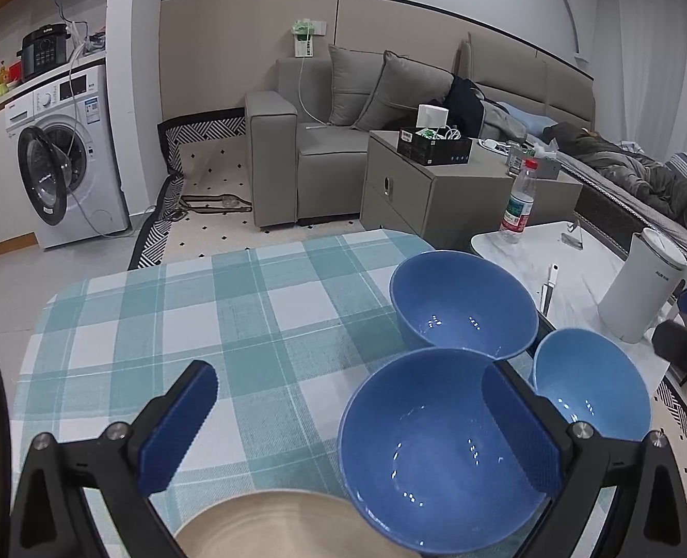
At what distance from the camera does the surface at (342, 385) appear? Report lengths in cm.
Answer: approx. 33 cm
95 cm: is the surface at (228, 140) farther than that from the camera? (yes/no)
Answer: yes
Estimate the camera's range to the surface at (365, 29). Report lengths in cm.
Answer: approx. 149 cm
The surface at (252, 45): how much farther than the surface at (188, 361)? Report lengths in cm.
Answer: approx. 106 cm
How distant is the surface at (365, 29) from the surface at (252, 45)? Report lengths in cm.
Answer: approx. 70 cm
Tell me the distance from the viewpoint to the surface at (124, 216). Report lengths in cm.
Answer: approx. 127 cm
